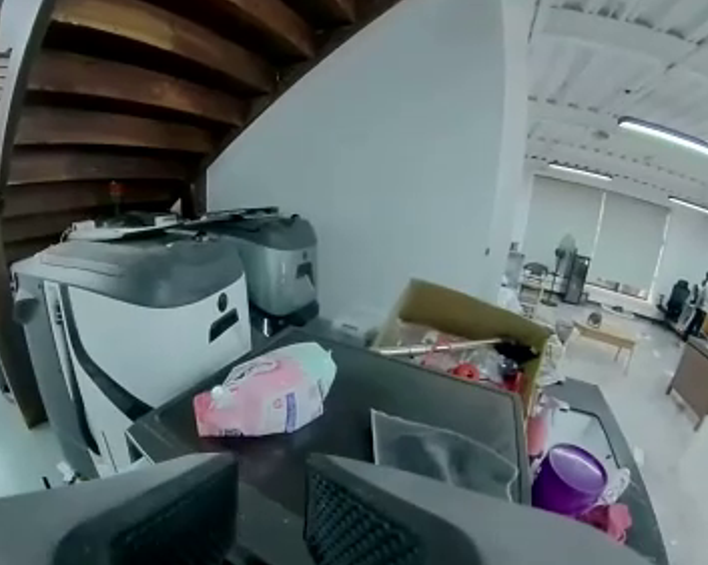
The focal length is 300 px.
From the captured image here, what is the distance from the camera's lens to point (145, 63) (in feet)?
2.980

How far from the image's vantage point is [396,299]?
165.4cm

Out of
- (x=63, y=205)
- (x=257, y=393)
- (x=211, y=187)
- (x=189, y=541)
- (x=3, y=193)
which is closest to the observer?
(x=189, y=541)

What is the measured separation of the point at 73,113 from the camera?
841mm

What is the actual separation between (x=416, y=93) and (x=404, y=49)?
0.225m

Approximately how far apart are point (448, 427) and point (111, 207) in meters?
2.083

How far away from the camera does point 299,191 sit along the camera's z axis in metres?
1.630

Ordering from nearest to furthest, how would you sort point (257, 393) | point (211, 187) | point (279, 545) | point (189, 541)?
point (189, 541) < point (279, 545) < point (257, 393) < point (211, 187)

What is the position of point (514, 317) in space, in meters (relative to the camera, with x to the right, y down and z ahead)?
(0.571, 0.114, 1.064)

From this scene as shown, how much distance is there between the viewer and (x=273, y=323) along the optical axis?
1.293m

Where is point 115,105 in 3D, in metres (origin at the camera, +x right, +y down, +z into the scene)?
(-0.957, -0.806, 0.943)

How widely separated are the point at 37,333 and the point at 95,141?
3.096 ft

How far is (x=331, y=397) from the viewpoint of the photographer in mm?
539

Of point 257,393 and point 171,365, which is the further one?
point 171,365

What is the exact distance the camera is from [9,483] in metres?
0.615

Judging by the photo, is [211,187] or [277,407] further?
[211,187]

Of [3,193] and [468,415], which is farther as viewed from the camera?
[3,193]

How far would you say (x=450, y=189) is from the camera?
1450mm

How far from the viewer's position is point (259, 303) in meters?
1.270

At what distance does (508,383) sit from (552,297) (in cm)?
528.1

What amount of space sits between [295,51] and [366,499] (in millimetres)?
1695

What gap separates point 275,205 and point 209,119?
597 mm

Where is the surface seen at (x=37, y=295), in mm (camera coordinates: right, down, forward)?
(-803, 15, 509)
